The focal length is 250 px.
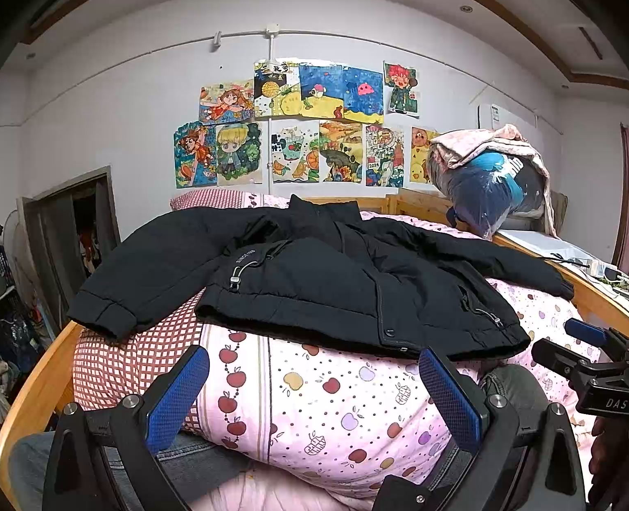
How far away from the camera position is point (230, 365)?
0.207 meters

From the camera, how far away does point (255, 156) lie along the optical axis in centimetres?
126.9

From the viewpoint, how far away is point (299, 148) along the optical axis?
129.9 centimetres

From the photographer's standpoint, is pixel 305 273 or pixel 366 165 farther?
pixel 366 165

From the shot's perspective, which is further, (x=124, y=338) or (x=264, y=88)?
(x=264, y=88)

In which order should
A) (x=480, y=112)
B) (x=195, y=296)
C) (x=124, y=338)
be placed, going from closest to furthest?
(x=124, y=338) < (x=195, y=296) < (x=480, y=112)

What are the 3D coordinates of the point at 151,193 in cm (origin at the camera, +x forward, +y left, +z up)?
(121.2, 92.9, 37.3)

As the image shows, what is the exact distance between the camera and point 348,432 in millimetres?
201

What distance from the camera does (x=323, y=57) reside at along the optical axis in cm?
112.6

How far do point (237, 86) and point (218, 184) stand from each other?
0.568m

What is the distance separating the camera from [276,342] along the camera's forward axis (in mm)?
245

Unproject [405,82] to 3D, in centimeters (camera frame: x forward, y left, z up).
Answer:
(124.6, -56.2, 110.2)

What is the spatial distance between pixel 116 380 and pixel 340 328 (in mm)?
260

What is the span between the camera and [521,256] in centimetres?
49.4

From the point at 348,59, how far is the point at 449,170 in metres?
0.937

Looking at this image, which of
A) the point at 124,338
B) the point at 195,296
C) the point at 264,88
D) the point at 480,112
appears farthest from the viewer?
the point at 480,112

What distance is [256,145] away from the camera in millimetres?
1248

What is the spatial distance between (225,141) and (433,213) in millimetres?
1116

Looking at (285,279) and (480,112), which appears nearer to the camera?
(285,279)

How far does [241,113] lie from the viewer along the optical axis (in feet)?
3.839

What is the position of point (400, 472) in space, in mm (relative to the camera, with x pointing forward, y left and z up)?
(203, -102, -251)

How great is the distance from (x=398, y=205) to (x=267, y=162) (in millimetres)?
774

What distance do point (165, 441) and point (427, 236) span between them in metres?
0.644
